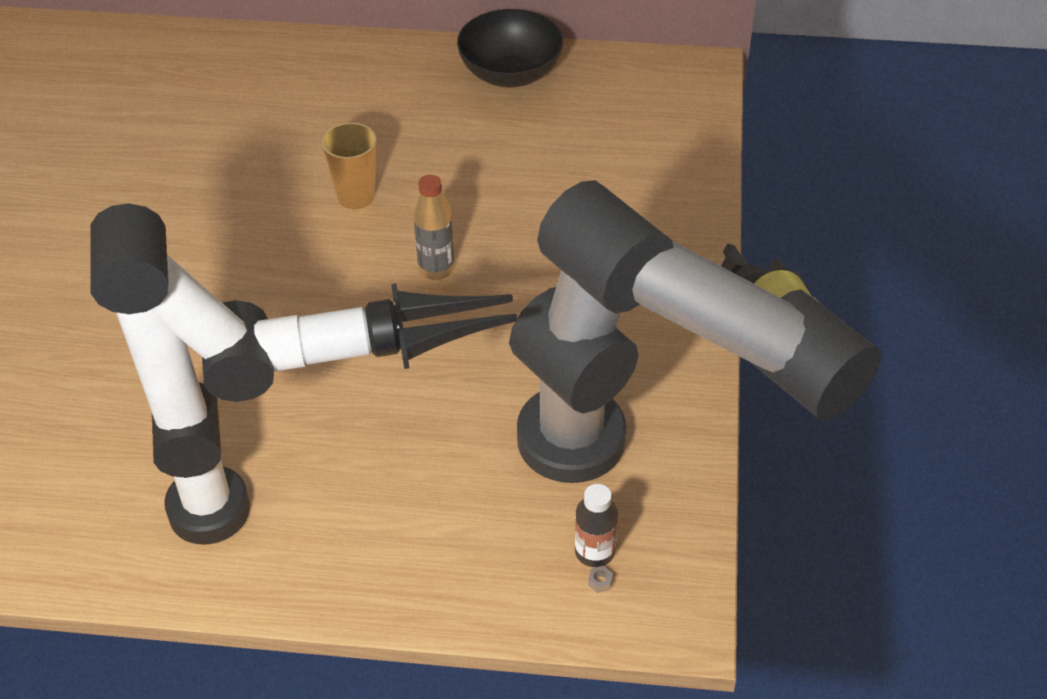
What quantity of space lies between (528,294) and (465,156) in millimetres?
298

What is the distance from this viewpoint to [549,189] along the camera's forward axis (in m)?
2.154

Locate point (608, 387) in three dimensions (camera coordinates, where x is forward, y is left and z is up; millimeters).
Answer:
(1708, -99, -44)

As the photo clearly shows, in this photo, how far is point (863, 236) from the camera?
9.817 ft

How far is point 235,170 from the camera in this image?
2.187m

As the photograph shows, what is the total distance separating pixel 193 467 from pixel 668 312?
55.6cm

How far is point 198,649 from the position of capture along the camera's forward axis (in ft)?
7.803

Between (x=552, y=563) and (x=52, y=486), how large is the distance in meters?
0.621

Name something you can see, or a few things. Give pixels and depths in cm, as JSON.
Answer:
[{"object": "cup", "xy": [352, 163], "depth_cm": 205.1}, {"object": "bottle", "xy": [595, 527], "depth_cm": 166.5}]

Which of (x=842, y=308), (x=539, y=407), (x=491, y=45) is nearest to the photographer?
(x=539, y=407)

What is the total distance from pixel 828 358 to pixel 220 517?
2.371 feet

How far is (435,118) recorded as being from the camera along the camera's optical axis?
2.262 m

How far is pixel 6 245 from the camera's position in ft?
6.844

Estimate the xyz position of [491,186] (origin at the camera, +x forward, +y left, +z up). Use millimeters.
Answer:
(2160, 47, 238)

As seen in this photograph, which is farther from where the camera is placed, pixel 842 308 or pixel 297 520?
pixel 842 308

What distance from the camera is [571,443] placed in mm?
1786

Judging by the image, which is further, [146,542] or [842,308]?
[842,308]

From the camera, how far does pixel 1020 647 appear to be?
2.368m
